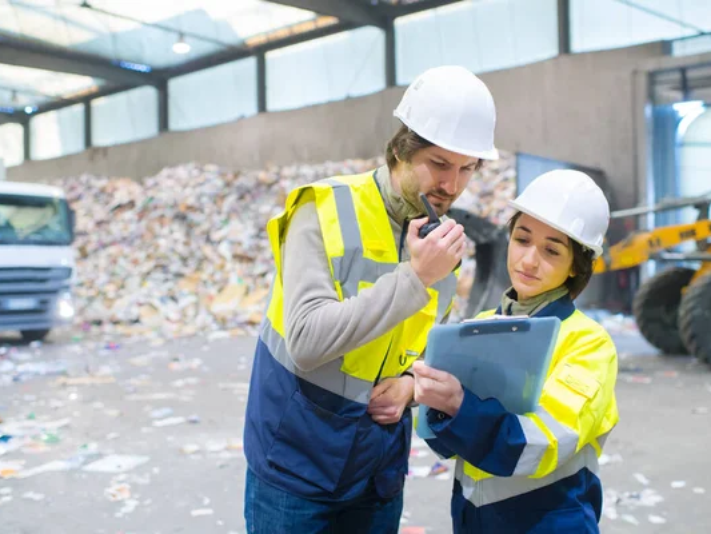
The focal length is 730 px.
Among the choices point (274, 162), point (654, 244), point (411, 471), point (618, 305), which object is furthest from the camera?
point (274, 162)

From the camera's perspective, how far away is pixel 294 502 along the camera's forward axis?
167cm

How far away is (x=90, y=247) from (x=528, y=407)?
52.6ft

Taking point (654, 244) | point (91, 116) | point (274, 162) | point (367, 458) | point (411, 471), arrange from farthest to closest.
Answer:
point (91, 116)
point (274, 162)
point (654, 244)
point (411, 471)
point (367, 458)

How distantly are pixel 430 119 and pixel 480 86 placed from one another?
206mm

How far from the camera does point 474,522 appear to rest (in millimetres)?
1731

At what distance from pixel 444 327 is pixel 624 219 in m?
12.5

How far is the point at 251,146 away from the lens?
66.2 ft

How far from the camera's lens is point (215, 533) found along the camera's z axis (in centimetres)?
378

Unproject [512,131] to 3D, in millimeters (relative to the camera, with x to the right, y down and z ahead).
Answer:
(3268, -2811, 15130)

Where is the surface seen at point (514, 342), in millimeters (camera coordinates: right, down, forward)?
(313, 149, 1437)

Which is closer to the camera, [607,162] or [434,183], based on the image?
[434,183]

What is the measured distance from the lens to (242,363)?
29.1ft

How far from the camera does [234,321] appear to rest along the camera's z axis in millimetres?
12429

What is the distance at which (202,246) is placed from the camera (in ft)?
50.1

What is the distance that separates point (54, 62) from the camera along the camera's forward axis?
63.4 feet

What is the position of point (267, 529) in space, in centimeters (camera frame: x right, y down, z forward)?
(-21, 61, 171)

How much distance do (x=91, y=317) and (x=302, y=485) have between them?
1289 centimetres

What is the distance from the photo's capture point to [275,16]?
1726cm

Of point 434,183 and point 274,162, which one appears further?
point 274,162

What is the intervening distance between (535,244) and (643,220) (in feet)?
38.9

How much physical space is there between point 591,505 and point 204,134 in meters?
20.7

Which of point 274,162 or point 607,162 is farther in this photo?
point 274,162
